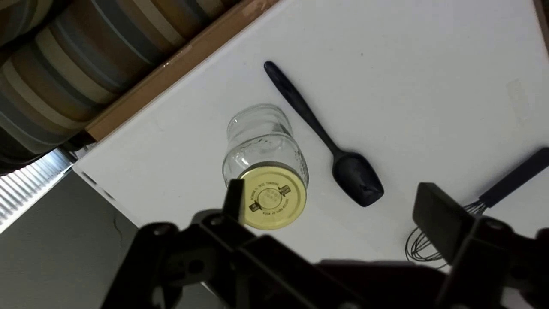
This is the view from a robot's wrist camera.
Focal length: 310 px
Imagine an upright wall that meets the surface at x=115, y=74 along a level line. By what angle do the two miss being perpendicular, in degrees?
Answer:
32
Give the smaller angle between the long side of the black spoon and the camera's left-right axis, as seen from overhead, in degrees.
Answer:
45
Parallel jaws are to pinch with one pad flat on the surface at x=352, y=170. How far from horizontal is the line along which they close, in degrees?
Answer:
64
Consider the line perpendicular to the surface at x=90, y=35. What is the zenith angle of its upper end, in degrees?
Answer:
7
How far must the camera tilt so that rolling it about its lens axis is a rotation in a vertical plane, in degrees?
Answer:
64
